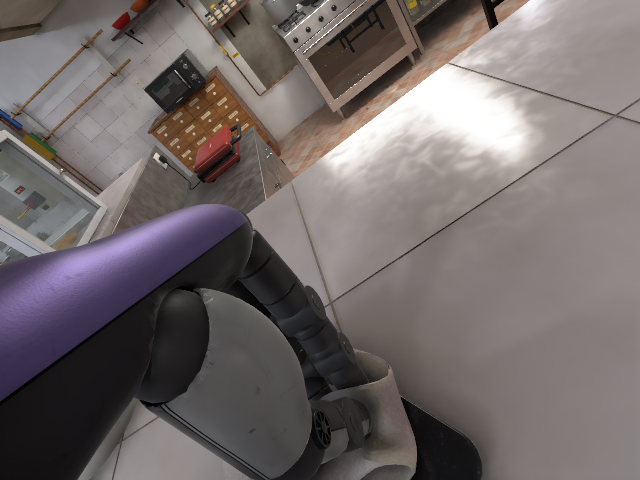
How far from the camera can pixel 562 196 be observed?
12.51 inches

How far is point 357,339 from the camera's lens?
34.8cm

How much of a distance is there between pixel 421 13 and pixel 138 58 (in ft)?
8.64

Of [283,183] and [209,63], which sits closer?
[283,183]

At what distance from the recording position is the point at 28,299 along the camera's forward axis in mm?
86

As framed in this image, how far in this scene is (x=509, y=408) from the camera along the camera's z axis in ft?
0.79

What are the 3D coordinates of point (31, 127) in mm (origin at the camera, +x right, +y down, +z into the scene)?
(-2834, -1105, 3549)

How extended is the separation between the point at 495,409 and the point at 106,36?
4149mm

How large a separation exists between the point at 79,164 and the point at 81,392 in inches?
179.87

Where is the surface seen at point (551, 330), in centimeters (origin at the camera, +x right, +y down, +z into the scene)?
(16.4, 6.4, 25.5)

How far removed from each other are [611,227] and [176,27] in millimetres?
3952

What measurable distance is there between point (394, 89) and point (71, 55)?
2.95 meters

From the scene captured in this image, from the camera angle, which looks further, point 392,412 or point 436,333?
point 436,333

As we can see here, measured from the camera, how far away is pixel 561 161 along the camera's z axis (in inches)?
13.47

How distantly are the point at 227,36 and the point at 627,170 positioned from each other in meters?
3.86

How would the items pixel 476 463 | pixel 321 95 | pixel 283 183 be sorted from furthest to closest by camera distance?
pixel 321 95 → pixel 283 183 → pixel 476 463

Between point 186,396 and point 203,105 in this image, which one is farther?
point 203,105

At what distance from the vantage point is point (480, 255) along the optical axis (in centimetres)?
32.8

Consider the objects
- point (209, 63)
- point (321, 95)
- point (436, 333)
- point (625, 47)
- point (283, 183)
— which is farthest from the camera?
point (209, 63)

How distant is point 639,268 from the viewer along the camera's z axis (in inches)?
9.77

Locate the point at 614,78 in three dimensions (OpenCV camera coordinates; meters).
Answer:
(0.301, -0.165, 0.369)

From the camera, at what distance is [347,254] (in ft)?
1.43

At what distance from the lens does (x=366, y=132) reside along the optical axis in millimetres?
611
